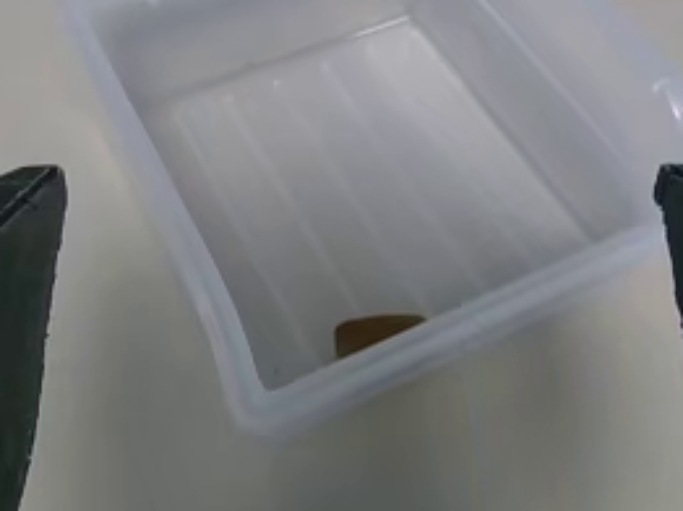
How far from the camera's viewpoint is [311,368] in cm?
18.7

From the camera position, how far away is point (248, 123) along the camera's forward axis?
21.7 centimetres

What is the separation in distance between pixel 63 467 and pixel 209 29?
9.7 cm

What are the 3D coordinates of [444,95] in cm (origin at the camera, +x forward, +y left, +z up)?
(22.6, -2.2, 3.5)

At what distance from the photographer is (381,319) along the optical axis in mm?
188

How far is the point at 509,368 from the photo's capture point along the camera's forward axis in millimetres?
190

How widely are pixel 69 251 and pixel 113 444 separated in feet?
0.139

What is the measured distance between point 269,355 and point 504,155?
0.067 m

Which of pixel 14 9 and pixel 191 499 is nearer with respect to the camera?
pixel 191 499

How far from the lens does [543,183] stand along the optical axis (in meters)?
0.213

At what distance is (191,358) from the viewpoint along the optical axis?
18.8 cm

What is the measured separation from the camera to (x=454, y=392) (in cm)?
18.7

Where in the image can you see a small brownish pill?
(374, 337)

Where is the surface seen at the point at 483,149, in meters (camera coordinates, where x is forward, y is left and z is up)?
(0.217, -0.029, 0.022)

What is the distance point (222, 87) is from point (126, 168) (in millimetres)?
29

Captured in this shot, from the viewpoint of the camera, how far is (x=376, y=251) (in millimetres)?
201
